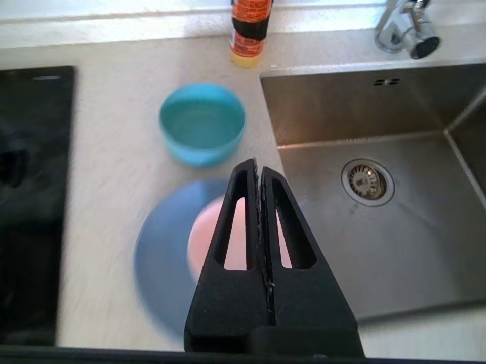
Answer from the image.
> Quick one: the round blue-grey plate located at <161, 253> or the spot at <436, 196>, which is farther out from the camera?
spot at <436, 196>
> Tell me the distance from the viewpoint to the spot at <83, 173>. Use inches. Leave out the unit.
16.4
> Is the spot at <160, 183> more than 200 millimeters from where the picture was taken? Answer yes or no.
Yes
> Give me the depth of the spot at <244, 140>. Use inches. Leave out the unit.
18.8
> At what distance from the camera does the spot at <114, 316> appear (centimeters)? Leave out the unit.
34.7
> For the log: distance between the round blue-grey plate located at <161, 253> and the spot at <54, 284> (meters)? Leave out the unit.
0.123
